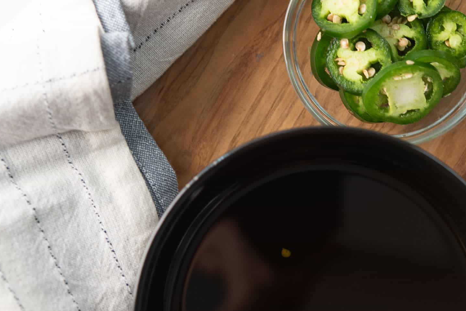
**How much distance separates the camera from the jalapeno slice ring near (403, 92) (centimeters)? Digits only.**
26.1

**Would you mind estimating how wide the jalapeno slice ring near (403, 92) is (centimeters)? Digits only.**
3.1

